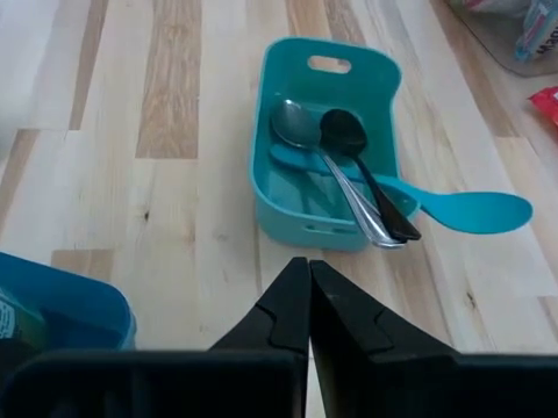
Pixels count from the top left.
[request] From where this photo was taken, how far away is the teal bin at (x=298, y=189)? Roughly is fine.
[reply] 29 cm.
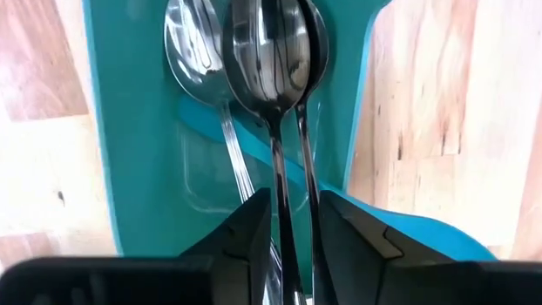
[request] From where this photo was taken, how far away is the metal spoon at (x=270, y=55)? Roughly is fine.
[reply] 12 cm.
